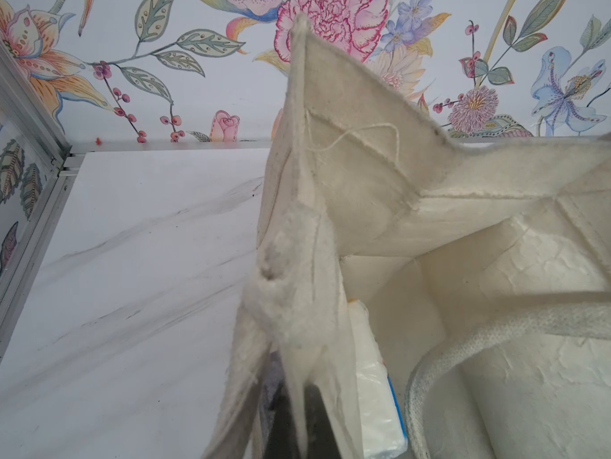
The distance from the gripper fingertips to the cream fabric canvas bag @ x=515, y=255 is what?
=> 156mm
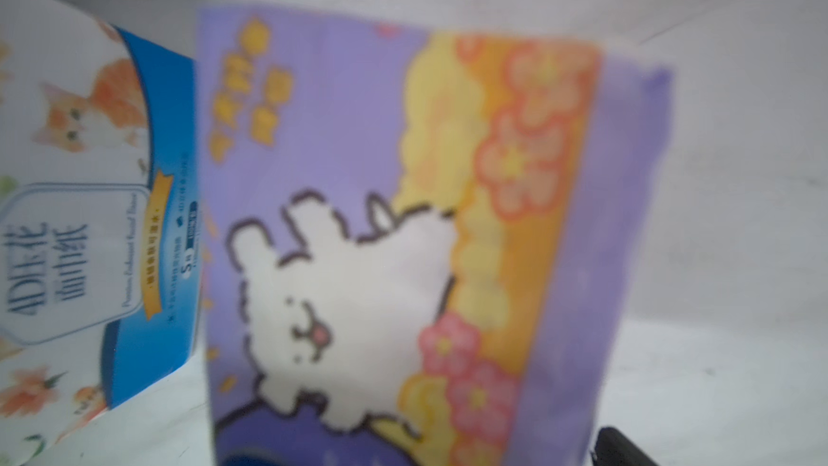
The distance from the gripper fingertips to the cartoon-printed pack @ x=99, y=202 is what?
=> 128mm
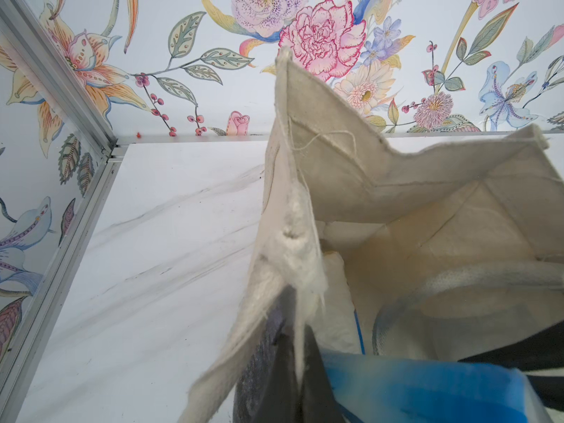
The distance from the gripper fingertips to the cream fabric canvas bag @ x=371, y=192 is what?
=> 143mm
